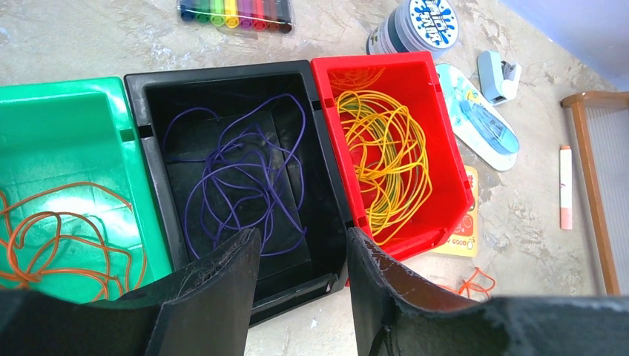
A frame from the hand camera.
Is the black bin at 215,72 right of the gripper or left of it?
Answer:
Left.
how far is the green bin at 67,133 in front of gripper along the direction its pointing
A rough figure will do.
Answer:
83 mm.
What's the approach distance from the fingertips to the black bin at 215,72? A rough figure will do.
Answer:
106 mm.
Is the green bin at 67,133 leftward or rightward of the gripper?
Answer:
Left.
